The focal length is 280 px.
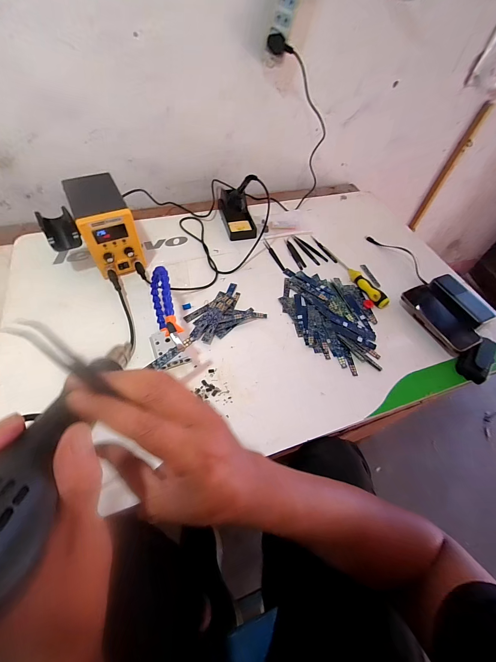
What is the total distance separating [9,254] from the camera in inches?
23.77

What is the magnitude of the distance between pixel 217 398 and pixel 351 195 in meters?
0.73

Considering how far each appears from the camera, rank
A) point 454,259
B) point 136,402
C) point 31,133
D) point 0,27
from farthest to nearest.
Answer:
point 454,259 > point 31,133 > point 0,27 > point 136,402

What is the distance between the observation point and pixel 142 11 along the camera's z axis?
0.49 metres

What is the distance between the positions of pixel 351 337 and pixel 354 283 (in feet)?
0.50

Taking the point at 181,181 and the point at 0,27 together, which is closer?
the point at 0,27

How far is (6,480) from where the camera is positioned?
0.12m

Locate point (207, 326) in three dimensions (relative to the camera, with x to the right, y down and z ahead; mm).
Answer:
(-77, -8, 523)

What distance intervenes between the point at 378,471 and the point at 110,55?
138.9cm

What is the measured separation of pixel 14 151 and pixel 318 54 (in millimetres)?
719

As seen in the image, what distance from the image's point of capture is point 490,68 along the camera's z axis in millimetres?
756

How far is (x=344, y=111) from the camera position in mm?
741

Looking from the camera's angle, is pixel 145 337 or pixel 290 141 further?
pixel 290 141

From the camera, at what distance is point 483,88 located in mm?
792

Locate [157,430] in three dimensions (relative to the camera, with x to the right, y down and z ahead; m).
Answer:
(-0.056, 0.062, 0.171)

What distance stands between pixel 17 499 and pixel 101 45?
0.74m

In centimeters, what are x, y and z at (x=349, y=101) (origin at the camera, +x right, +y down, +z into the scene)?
(27.0, -61.1, 73.3)

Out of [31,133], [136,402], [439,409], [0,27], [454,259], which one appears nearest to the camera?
[136,402]

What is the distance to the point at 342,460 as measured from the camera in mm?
421

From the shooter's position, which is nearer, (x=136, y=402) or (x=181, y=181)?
(x=136, y=402)

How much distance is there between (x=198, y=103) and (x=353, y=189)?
524 mm

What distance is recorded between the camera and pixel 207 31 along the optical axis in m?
0.53

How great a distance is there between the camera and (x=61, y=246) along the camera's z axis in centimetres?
51.3
